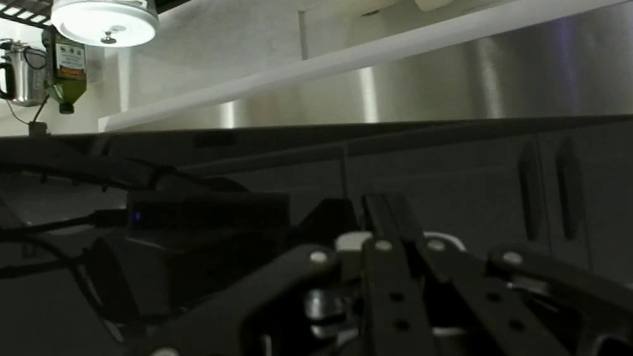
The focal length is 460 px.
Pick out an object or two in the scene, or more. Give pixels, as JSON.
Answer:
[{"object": "dark mirror", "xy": [471, 167]}]

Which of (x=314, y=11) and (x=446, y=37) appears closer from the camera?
(x=446, y=37)

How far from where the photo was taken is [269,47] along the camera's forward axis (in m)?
1.223

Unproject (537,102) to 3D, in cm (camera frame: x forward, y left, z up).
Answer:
(32.9, -15.4, 5.2)

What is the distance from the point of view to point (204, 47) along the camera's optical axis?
134.7cm

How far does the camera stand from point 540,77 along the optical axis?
12.86 inches

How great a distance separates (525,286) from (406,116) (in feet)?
0.886

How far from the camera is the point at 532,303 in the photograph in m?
0.117

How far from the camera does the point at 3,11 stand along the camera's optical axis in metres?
1.301

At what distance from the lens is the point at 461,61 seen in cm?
34.9

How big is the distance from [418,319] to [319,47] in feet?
3.636

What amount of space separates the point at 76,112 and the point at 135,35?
73.5 centimetres

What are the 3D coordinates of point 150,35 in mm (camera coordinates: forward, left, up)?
(1152, 420, 359)

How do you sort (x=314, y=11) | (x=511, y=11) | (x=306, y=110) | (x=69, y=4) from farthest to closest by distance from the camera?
(x=314, y=11) > (x=69, y=4) > (x=306, y=110) > (x=511, y=11)

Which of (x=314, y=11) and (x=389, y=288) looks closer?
(x=389, y=288)

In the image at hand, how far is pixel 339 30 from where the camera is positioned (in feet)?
3.636

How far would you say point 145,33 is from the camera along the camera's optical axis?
3.739 ft

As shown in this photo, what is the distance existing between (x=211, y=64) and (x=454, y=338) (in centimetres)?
133.8
